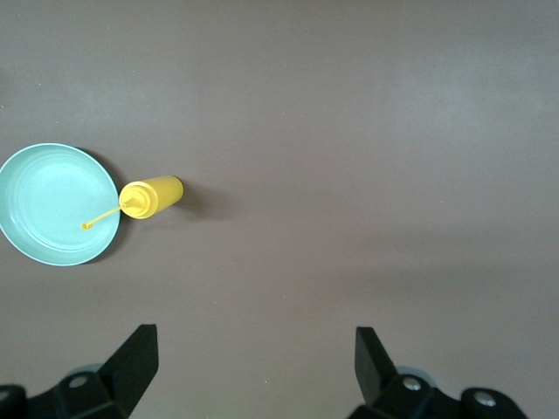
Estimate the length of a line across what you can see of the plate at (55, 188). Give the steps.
Physical span ~ 19.7 cm
Opposite edges: (59, 144), (59, 265)
Span in pixels = 265 - 144 = 121 px
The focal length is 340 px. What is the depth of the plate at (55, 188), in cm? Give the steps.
Depth = focal length * physical span / span in pixels = 340 * 19.7 / 121 = 55.4 cm
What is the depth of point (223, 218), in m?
0.567
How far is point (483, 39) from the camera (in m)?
0.529
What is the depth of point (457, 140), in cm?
55.4
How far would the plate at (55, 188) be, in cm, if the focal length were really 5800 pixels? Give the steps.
Depth = focal length * physical span / span in pixels = 5800 * 19.7 / 121 = 944.3 cm
